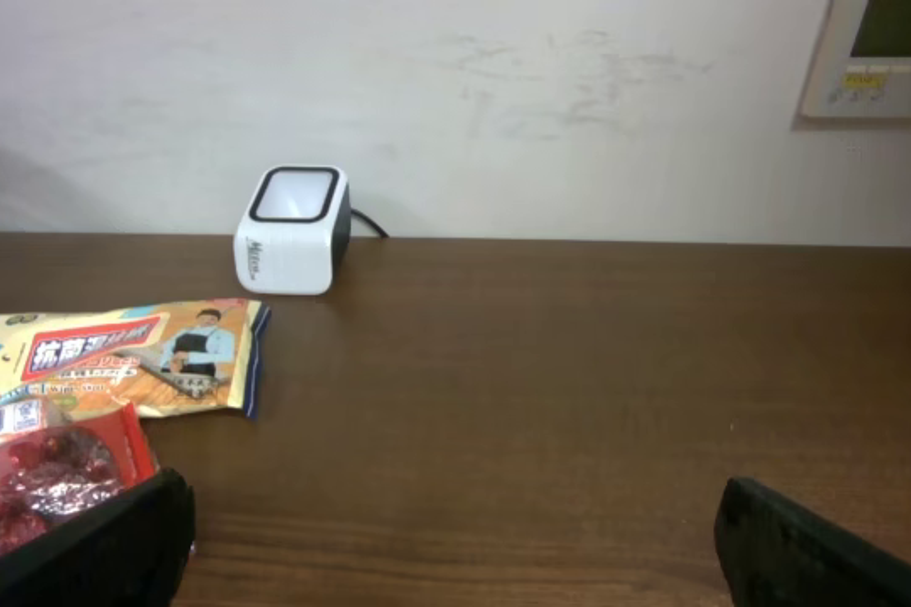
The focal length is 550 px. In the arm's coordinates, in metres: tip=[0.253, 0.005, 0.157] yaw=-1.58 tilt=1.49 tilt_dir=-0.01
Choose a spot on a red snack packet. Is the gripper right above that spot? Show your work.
Red snack packet: pixel (2, 491)
Where the gripper would land: below the image
Offset right in the image ≈ -0.211 m
Offset up in the image ≈ 0.111 m
Image right, in the arm's axes = (cos(yaw), sin(yaw)) = (cos(-1.58), sin(-1.58)) = (-0.009, -1.000)
Image up, in the arm's axes = (-sin(yaw), cos(yaw)) = (1.000, -0.009)
Move = offset right · image right + offset up · image up = -0.211 · (-0.009, -1.000) + 0.111 · (1.000, -0.009) = (0.113, 0.210) m
New position = tip + move = (0.253, 0.005) + (0.113, 0.210) = (0.366, 0.215) m
Distance to move = √(0.113² + 0.210²) = 0.238 m
Lined up (within 0.02 m)? 0.238 ≥ 0.02, so no
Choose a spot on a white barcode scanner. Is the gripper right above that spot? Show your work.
White barcode scanner: pixel (294, 230)
Where the gripper would land: below the image
Offset right in the image ≈ -0.143 m
Offset up in the image ≈ 0.392 m
Image right, in the arm's axes = (cos(yaw), sin(yaw)) = (cos(-1.58), sin(-1.58)) = (-0.009, -1.000)
Image up, in the arm's axes = (-sin(yaw), cos(yaw)) = (1.000, -0.009)
Move = offset right · image right + offset up · image up = -0.143 · (-0.009, -1.000) + 0.392 · (1.000, -0.009) = (0.393, 0.139) m
New position = tip + move = (0.253, 0.005) + (0.393, 0.139) = (0.646, 0.144) m
Distance to move = √(0.393² + 0.139²) = 0.417 m
Lined up (within 0.02 m)? 0.417 ≥ 0.02, so no
